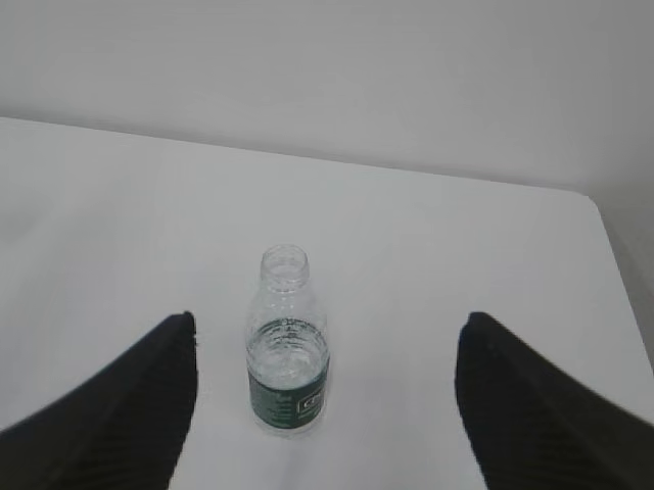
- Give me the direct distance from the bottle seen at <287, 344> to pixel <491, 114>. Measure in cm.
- 41.6 cm
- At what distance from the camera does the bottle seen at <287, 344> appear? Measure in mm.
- 332 mm
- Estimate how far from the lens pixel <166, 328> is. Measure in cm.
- 10.5 cm
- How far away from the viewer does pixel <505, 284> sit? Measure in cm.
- 52.5 cm
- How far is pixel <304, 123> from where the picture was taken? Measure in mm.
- 659 mm
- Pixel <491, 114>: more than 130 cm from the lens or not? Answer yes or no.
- no
